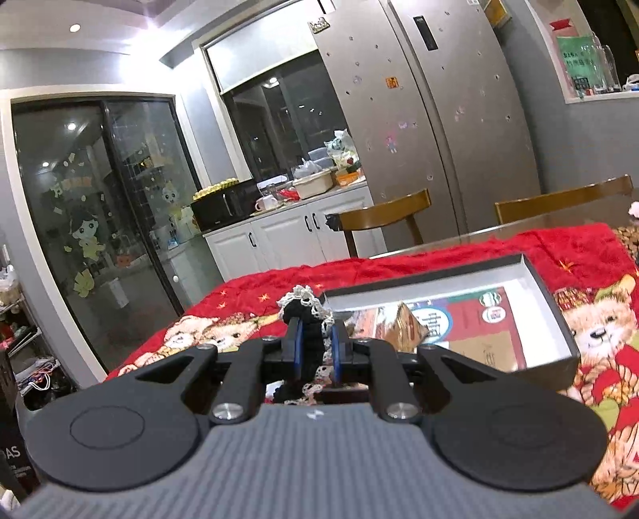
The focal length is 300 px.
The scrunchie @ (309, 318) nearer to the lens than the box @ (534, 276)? yes
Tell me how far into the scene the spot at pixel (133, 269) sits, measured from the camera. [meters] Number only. 1.724
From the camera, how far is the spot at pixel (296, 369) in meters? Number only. 0.090
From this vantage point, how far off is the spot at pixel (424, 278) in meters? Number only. 0.410
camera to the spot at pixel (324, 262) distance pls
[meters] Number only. 2.064
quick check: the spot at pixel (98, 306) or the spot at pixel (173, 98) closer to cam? spot at pixel (98, 306)
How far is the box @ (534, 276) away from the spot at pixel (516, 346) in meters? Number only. 0.106
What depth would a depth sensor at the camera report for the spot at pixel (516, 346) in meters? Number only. 0.249
